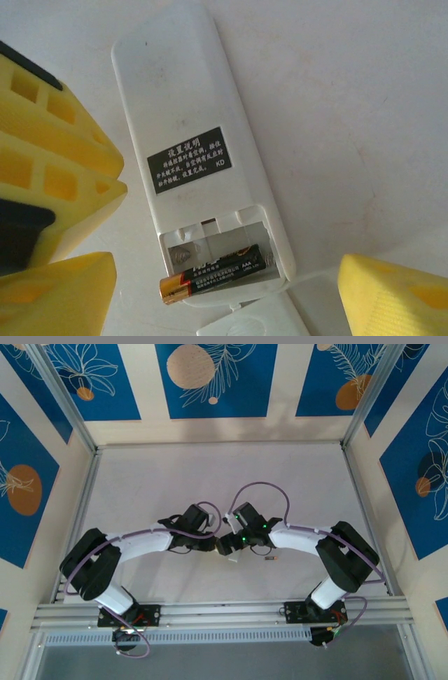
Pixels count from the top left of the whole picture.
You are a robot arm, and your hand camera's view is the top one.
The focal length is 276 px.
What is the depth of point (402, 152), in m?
0.103
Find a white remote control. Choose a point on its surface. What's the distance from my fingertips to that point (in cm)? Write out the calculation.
Where the fingertips would meet: pixel (226, 266), depth ≈ 9.4 cm
White remote control: pixel (182, 105), depth ≈ 11.8 cm
Forward = object depth - fingertip depth = 11.8 - 9.4 = 2.4 cm
Right of the fingertips ≈ -1.9 cm
Down from the fingertips ≈ -6.0 cm
Distance = sqrt(forward^2 + right^2 + down^2) = sqrt(2.4^2 + (-1.9)^2 + (-6.0)^2) = 6.7 cm
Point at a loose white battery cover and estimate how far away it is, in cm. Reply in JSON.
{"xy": [245, 324], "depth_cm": 11.8}
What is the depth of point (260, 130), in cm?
12.3
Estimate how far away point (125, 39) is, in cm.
13.2
